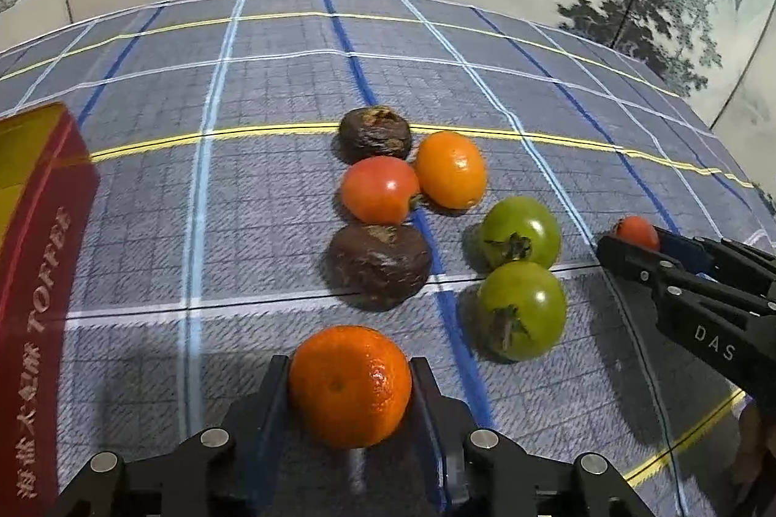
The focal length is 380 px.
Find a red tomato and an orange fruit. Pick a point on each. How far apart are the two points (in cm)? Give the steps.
Red tomato: at (380, 189), depth ≈ 15.0 cm
Orange fruit: at (452, 169), depth ≈ 16.0 cm
Gap in the image plane ≈ 3.6 cm
Depth gap = 16.0 - 15.0 = 1.0 cm
Total distance = sqrt(gap in the image plane^2 + depth gap^2) = sqrt(3.6^2 + 1.0^2) = 3.7 cm
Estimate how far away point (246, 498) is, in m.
0.061
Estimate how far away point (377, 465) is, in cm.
11.4
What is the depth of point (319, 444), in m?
0.116
